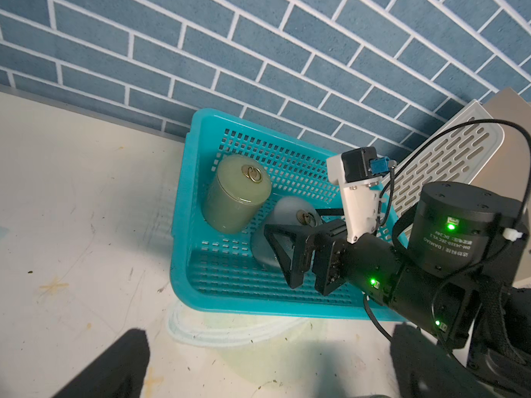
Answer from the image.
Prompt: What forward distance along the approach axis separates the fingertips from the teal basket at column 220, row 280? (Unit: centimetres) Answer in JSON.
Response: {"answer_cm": 19.3}

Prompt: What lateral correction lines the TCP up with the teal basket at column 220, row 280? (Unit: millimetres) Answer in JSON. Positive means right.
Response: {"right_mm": -66}

